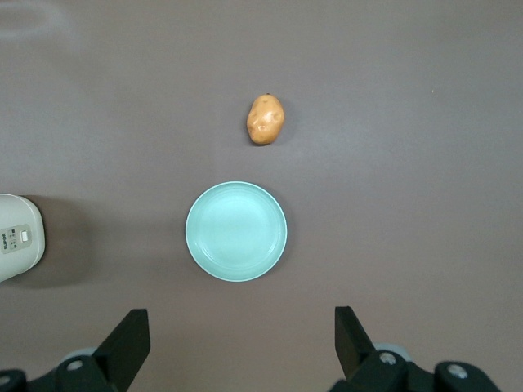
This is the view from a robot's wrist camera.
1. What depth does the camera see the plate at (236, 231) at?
The distance between the lens and the plate at (236, 231) is 63.1 cm.
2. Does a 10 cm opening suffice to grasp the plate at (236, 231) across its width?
No.
